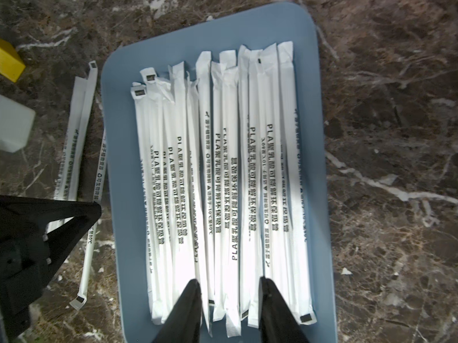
Say how far the tool tip is from the yellow block. Tell me briefly.
About 36.6 cm straight-line.

